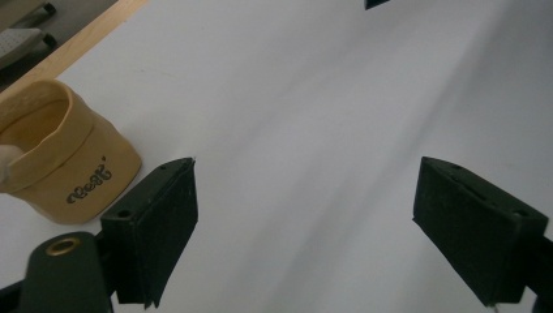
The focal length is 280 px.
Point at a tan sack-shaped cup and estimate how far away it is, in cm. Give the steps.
Position in the image: (69, 166)
Opposite edges: (17, 197), (91, 111)
Size in the image = √((91 − 17)² + (197 − 111)²) = 113 px
Real size ≈ 7.0 cm
Depth = focal length × real size ÷ size in the image = 280 × 7.0 ÷ 113 = 17.3 cm
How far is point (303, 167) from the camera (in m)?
0.211
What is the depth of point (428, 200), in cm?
9.1
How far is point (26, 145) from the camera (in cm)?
21.0
